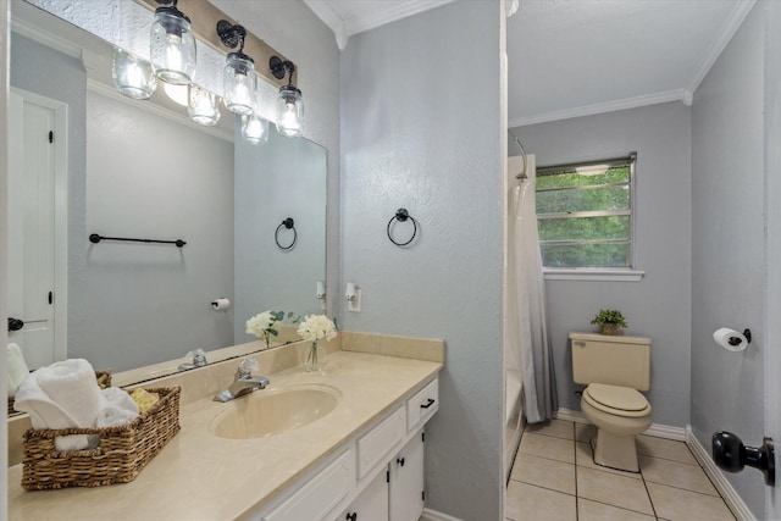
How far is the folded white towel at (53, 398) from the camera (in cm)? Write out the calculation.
Endpoints: (68, 359), (68, 449)
True size ≈ 18.3 cm
Size in pixels = 449 − 359 = 90 px
Focal length ≈ 350 px
Distance from the camera = focal length × true size ÷ size in pixels = 350 × 18.3 ÷ 90 = 71.2 cm
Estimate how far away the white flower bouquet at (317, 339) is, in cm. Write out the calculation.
Endpoints: (317, 314), (317, 370)
True size ≈ 24.5 cm
Size in pixels = 370 − 314 = 56 px
Distance from the camera = focal length × true size ÷ size in pixels = 350 × 24.5 ÷ 56 = 153.1 cm
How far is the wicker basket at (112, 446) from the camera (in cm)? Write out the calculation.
Endpoints: (21, 477), (180, 423)
True size ≈ 33.9 cm
Size in pixels = √((180 − 21)² + (477 − 423)²) = 168 px
Distance from the camera = focal length × true size ÷ size in pixels = 350 × 33.9 ÷ 168 = 70.6 cm
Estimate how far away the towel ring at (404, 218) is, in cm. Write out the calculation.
Endpoints: (402, 207), (402, 247)
True size ≈ 19.9 cm
Size in pixels = 247 − 207 = 40 px
Distance from the camera = focal length × true size ÷ size in pixels = 350 × 19.9 ÷ 40 = 174.1 cm
